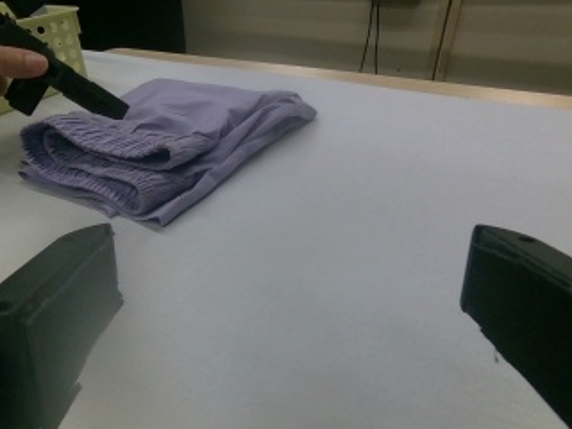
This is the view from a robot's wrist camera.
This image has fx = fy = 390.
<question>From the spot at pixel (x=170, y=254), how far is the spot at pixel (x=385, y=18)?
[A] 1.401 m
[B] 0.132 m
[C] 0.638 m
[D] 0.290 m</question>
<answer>[A]</answer>
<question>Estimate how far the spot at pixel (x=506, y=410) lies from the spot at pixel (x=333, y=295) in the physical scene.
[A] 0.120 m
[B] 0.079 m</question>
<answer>[B]</answer>
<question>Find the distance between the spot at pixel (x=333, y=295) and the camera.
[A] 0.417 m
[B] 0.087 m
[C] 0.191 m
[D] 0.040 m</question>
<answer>[C]</answer>
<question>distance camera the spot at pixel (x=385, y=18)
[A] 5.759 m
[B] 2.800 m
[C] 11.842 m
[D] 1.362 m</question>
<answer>[D]</answer>
